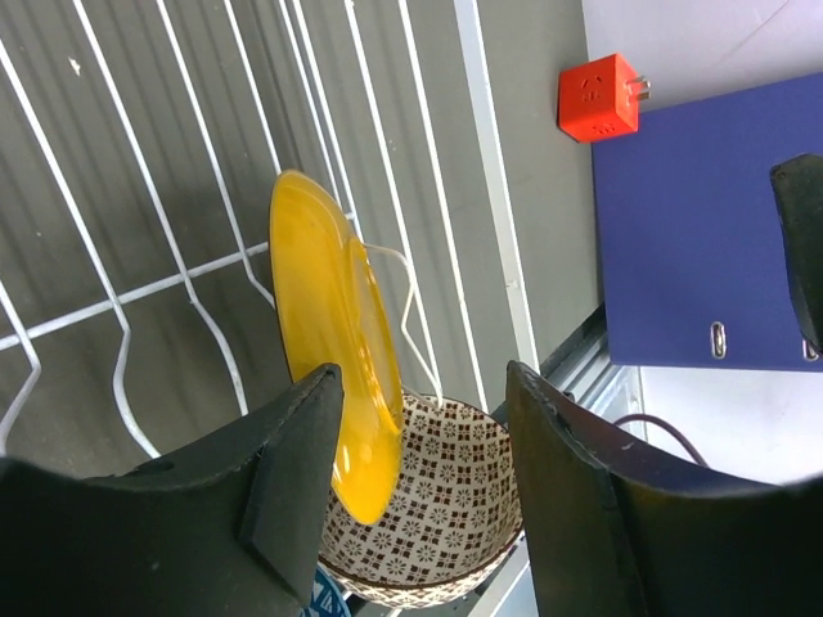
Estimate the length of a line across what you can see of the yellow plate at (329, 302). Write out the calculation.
Real size ≈ 13.5 cm
Edge pixels: (294, 171), (381, 515)
Apparent size = sqrt((381 - 294)^2 + (515 - 171)^2) = 355 px
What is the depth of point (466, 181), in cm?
39.7
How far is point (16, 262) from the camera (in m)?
0.188
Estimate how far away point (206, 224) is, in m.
0.244
